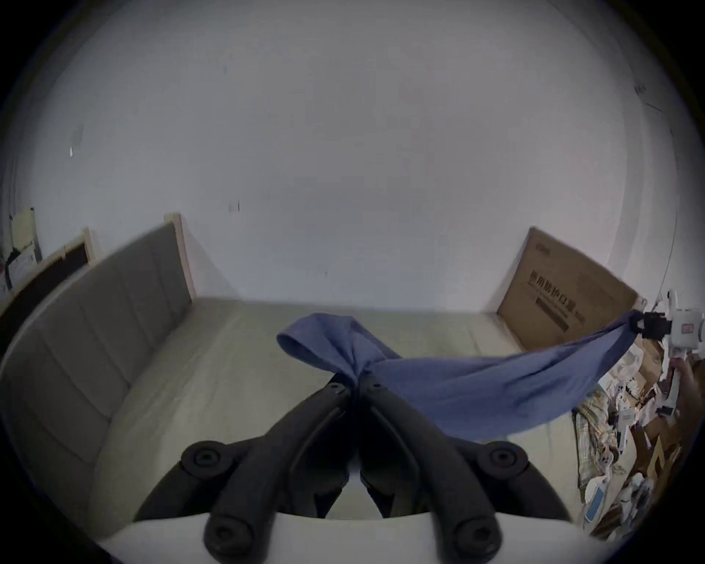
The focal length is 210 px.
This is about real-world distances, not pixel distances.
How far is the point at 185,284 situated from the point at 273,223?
19.06 inches

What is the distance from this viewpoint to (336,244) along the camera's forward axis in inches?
28.41

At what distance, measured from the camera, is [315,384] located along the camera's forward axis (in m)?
0.51

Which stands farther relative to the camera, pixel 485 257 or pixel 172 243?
pixel 485 257

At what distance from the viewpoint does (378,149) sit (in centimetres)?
57.0

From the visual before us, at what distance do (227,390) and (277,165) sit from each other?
0.68 meters

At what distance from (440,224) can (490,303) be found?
0.54m

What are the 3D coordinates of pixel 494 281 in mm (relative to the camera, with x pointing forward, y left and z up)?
(847, -676, 6)

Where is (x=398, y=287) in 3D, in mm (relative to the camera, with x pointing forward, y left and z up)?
(822, -185, -17)

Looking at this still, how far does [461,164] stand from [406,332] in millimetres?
649

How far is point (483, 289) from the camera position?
33.87 inches

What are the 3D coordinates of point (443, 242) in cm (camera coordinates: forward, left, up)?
(73.9, -34.7, 15.5)

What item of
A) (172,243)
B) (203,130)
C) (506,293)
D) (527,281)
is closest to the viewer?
(203,130)

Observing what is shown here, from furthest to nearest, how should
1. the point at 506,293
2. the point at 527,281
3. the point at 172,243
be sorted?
the point at 506,293 > the point at 527,281 > the point at 172,243

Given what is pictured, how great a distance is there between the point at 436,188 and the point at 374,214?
0.24 meters

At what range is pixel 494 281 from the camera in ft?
2.78

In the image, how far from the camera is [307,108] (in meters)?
0.49

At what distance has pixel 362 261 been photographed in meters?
0.76

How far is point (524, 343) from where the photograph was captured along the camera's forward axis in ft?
2.36

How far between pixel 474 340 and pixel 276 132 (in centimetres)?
104.4

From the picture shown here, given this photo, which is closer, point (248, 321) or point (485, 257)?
point (248, 321)

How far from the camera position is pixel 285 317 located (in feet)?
2.44

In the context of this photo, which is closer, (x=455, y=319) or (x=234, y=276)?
(x=234, y=276)
